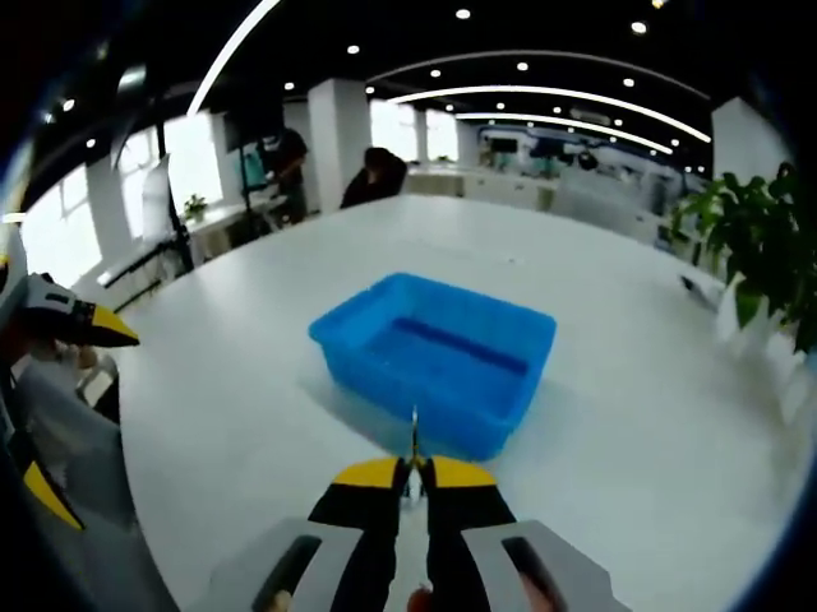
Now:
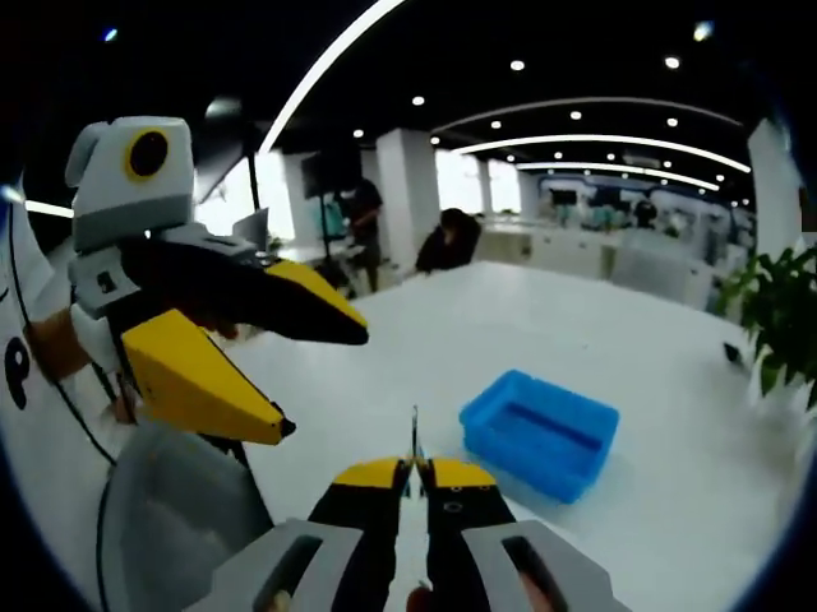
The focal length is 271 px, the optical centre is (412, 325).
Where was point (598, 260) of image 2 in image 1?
[535, 202]
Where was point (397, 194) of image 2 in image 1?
[327, 144]
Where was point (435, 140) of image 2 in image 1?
[371, 90]
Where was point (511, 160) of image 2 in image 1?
[450, 109]
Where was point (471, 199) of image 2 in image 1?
[406, 147]
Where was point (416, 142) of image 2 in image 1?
[350, 91]
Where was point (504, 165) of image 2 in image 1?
[443, 114]
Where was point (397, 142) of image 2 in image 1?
[330, 92]
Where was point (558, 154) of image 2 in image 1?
[500, 105]
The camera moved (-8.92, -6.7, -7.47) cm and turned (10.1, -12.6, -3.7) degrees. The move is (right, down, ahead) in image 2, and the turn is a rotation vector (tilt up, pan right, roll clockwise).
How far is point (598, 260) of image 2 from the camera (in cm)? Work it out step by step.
Match in image 1: (535, 202)
Lens distortion: too large to triangulate
Estimated depth ≈ 205.9 cm
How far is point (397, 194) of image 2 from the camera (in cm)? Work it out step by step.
Match in image 1: (327, 144)
Lens distortion: too large to triangulate
Estimated depth ≈ 398.4 cm
